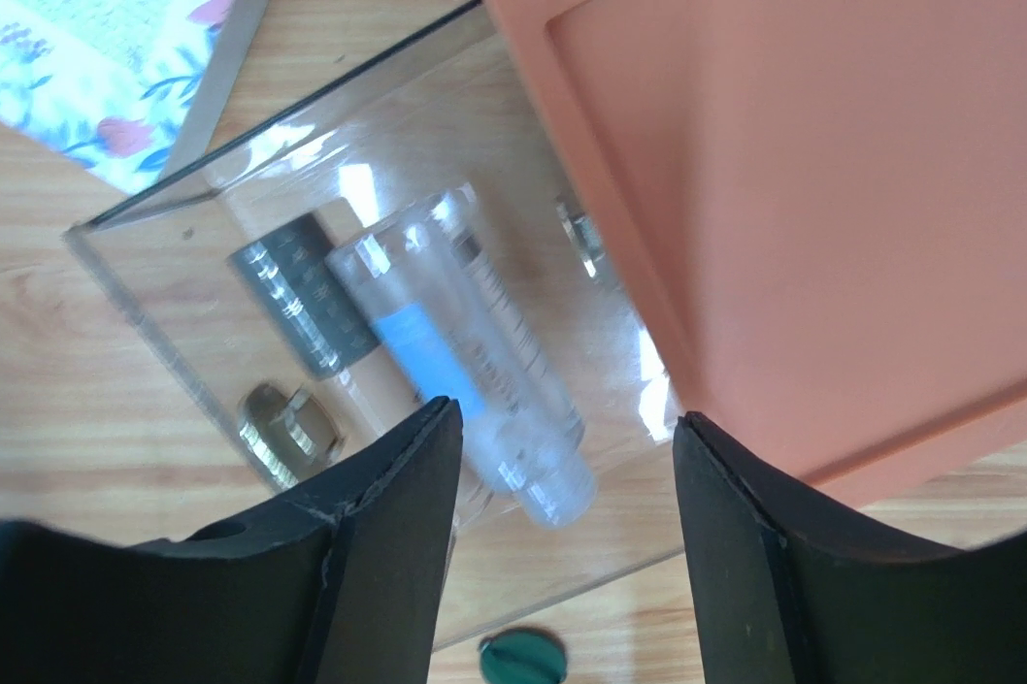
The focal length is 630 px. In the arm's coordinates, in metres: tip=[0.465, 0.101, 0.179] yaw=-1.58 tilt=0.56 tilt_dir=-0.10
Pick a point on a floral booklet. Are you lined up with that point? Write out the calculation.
Floral booklet: pixel (83, 71)
Going straight down, the gripper lands at: (552, 276)
Error right in the picture ~ -0.180 m
Error up in the picture ~ 0.090 m
Picture right, in the arm's axes = (cos(yaw), sin(yaw)) = (cos(-1.58), sin(-1.58)) = (-0.009, -1.000)
Picture up, in the arm's axes = (-sin(yaw), cos(yaw)) = (1.000, -0.009)
Move = error right * picture right + error up * picture up = -0.180 * (-0.009, -1.000) + 0.090 * (1.000, -0.009) = (0.092, 0.179) m
Target = tip + move = (0.465, 0.101) + (0.092, 0.179) = (0.557, 0.280) m
Distance to move = sqrt(0.092**2 + 0.179**2) = 0.201 m
Lined up (within 0.02 m)? 0.201 >= 0.02, so no
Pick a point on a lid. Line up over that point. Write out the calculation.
Lid: pixel (885, 180)
Going straight down, the gripper lands at: (552, 276)
Error right in the picture ~ 0.077 m
Error up in the picture ~ 0.054 m
Picture right, in the arm's axes = (cos(yaw), sin(yaw)) = (cos(-1.58), sin(-1.58)) = (-0.009, -1.000)
Picture up, in the arm's axes = (-sin(yaw), cos(yaw)) = (1.000, -0.009)
Move = error right * picture right + error up * picture up = 0.077 * (-0.009, -1.000) + 0.054 * (1.000, -0.009) = (0.053, -0.077) m
Target = tip + move = (0.465, 0.101) + (0.053, -0.077) = (0.518, 0.024) m
Distance to move = sqrt(0.053**2 + (-0.077)**2) = 0.093 m
Already lined up (within 0.02 m)? 0.093 >= 0.02, so no
